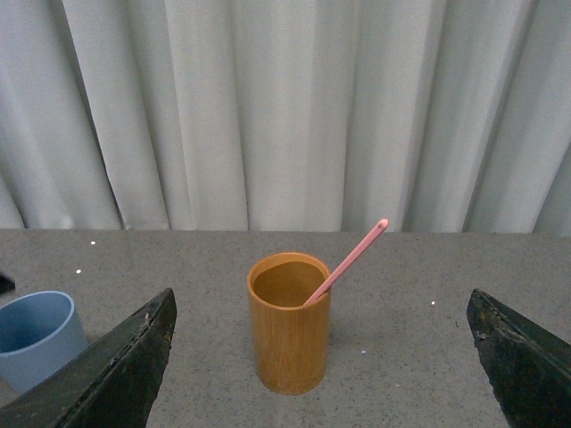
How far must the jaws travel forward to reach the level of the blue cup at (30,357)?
About 0.127 m
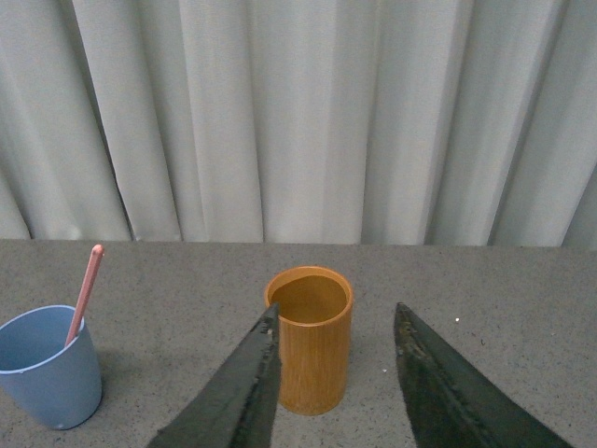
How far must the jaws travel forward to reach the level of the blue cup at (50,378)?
About 0.130 m
